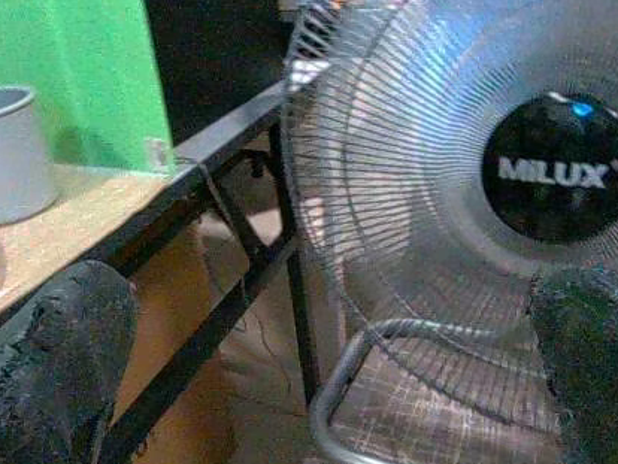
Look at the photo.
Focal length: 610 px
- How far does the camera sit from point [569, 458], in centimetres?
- 9.0 centimetres.
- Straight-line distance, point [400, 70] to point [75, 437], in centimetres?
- 35.2 centimetres.
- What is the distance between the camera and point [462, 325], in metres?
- 0.424 metres.
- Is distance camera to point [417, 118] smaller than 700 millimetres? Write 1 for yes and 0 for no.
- 1
